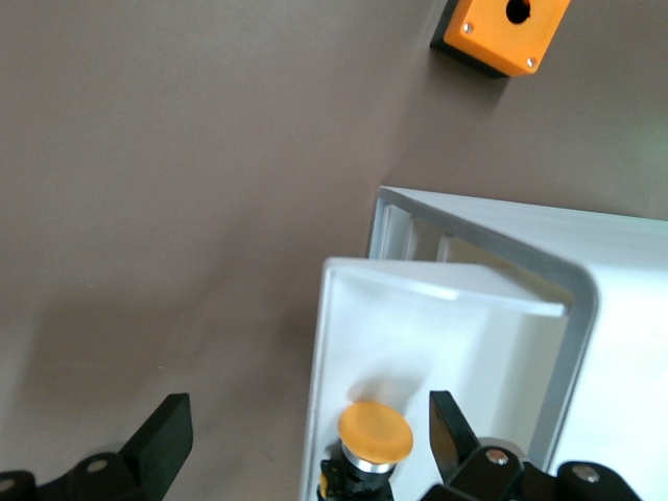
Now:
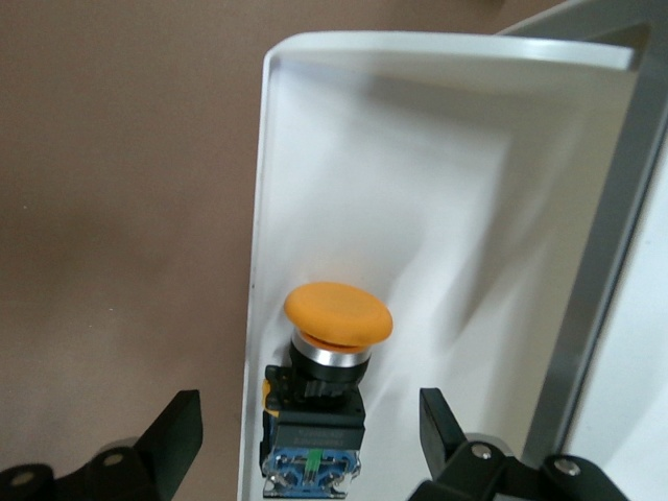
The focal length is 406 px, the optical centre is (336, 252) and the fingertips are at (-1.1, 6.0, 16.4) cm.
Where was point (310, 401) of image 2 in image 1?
[357, 494]
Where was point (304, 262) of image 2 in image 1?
[351, 390]
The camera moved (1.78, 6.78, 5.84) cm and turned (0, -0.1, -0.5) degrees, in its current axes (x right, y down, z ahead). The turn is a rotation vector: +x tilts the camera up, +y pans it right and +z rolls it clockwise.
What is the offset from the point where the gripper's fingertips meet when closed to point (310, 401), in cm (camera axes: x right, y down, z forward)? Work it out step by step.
In image 1: (357, 494)
Lens distortion: small
With the camera's turn undone = (357, 494) rotated by (0, 0.1, 0.5) degrees = (356, 494)
Disparity in y = 494 − 401 = 93 px
Pixels from centre = 494 − 252 = 242 px
Depth = (focal length × move down − pixels from centre × move ahead) ÷ disparity = (406 × 6.78 − 242 × 5.84) ÷ 93 = (2752.68 − 1413.28) ÷ 93 = 1339.4 ÷ 93 = 14.4 cm
Right of the camera = (x − centre x) × depth ÷ focal length = (310 − 336) × 14.4 ÷ 406 = -0.9 cm
Down from the camera = (y − centre y) × depth ÷ focal length = (401 − 252) × 14.4 ÷ 406 = 5.3 cm
From the fingertips = (right, down, depth) − fingertips = (-0.9, 5.3, 14.4) − (-1.1, 6.0, 16.4) = (0.2, -0.7, -2.0) cm
If I closed now, would that point be between the fingertips? yes
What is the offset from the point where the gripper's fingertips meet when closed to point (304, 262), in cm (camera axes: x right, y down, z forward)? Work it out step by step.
In image 1: (351, 390)
Lens distortion: small
With the camera's turn undone = (351, 390) rotated by (0, 0.1, 0.5) degrees = (351, 390)
Disparity in y = 390 − 262 = 128 px
Pixels from centre = 390 − 252 = 138 px
Depth = (focal length × move down − pixels from centre × move ahead) ÷ disparity = (406 × 6.78 − 138 × 5.84) ÷ 128 = (2752.68 − 805.92) ÷ 128 = 1946.76 ÷ 128 = 15.2 cm
Right of the camera = (x − centre x) × depth ÷ focal length = (304 − 336) × 15.2 ÷ 406 = -1.2 cm
Down from the camera = (y − centre y) × depth ÷ focal length = (262 − 252) × 15.2 ÷ 406 = 0.4 cm
From the fingertips = (right, down, depth) − fingertips = (-1.2, 0.4, 15.2) − (-1.1, 6.0, 16.4) = (-0.1, -5.6, -1.2) cm
If I closed now, would that point be between the fingertips? no
